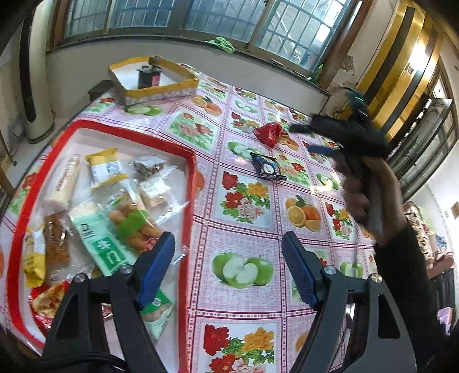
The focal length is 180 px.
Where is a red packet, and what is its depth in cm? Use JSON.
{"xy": [268, 132], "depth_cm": 39.5}
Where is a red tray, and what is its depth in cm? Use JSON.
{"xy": [189, 184], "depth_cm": 22.5}
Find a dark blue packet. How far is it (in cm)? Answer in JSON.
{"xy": [268, 166], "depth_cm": 33.5}
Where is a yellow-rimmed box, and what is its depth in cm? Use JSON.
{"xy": [162, 91], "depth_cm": 31.9}
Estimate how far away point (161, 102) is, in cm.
33.4
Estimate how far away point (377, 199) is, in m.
0.171
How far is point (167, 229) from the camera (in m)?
0.186
